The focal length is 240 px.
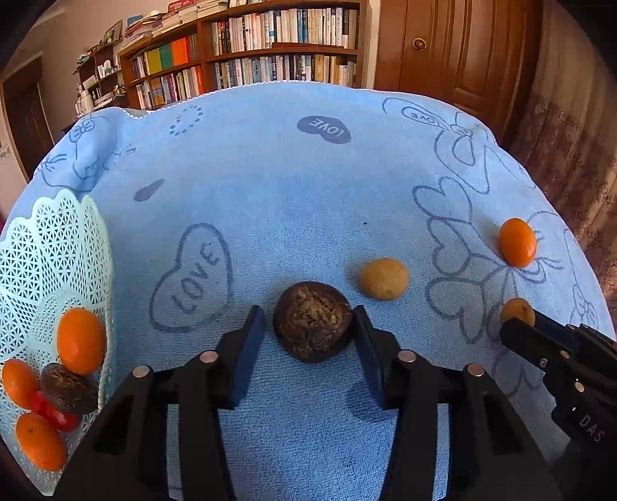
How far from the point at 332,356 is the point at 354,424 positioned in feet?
0.126

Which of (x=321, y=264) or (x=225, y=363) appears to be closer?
(x=225, y=363)

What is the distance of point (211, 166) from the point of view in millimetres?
210

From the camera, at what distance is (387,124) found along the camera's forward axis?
0.940ft

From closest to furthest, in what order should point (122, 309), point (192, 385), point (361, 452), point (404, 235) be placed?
point (192, 385) < point (361, 452) < point (122, 309) < point (404, 235)

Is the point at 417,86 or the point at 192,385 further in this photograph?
the point at 417,86

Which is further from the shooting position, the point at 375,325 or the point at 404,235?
the point at 404,235

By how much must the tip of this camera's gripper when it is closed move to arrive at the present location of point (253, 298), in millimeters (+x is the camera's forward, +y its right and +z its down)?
(3, -30, -8)

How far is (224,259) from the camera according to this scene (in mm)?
148

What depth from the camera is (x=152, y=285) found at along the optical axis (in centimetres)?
13.0

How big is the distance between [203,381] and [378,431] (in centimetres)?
8.7

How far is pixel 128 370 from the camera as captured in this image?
0.096 metres

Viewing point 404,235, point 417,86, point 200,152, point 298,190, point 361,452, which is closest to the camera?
point 361,452

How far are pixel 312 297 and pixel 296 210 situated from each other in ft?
0.268

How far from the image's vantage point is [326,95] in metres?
0.322

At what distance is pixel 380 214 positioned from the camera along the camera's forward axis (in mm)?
175

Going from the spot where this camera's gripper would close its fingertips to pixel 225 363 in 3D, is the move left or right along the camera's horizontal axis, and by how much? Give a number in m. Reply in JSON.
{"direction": "left", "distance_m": 0.029}

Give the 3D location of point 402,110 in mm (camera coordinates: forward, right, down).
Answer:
(324, 163, -240)

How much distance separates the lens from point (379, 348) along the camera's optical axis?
0.083 m

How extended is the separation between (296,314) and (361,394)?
2.11 inches

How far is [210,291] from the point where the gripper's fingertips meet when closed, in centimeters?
5.8

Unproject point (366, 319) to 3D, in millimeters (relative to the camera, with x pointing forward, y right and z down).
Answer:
(105, 28, 31)

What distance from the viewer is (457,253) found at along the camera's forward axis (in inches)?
6.11

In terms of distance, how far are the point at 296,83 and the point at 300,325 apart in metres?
0.389

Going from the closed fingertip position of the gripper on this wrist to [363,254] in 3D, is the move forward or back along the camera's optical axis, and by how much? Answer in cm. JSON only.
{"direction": "forward", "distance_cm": 2.3}

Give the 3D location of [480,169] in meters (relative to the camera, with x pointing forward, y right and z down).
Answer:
(0.227, 0.221, -0.105)

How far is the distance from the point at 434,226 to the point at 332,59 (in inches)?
40.56
